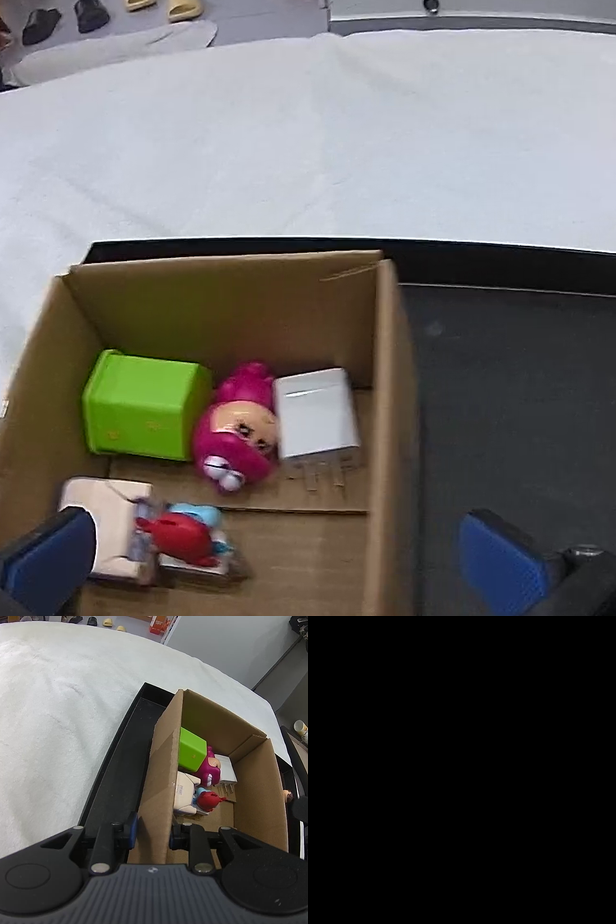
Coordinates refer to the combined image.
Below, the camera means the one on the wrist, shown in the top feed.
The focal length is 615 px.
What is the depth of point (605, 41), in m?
0.450
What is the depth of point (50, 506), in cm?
23.6
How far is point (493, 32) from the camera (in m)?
0.478
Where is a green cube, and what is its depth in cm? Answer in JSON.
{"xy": [142, 404], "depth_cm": 25.2}
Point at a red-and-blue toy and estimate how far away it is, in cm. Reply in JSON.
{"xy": [184, 536], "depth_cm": 21.7}
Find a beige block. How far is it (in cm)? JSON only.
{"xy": [111, 524], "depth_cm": 22.9}
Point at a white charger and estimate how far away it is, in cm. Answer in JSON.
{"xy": [318, 413], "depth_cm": 26.4}
